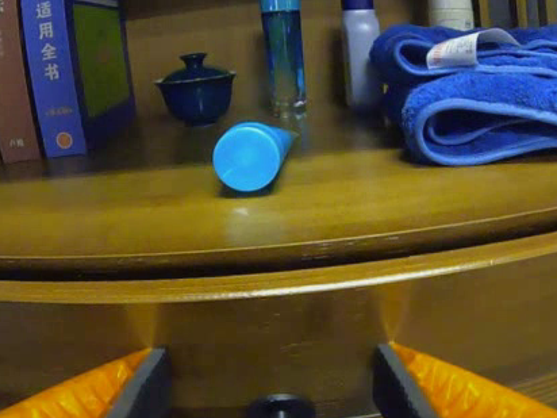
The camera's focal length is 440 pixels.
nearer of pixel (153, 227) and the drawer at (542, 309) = drawer at (542, 309)
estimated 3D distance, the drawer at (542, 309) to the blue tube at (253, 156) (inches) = 5
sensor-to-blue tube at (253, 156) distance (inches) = 8
